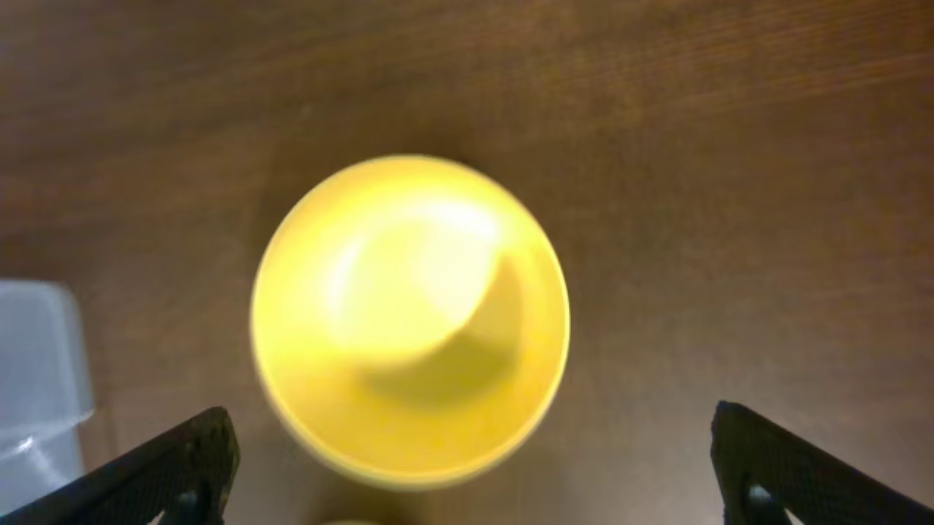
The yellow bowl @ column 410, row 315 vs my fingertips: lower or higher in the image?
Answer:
Higher.
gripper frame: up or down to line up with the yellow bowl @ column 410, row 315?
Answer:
Down.
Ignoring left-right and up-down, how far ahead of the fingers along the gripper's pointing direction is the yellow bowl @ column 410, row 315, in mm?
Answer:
115 millimetres.
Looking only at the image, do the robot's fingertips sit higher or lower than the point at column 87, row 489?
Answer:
Higher.
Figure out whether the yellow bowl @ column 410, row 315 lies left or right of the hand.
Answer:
Left.
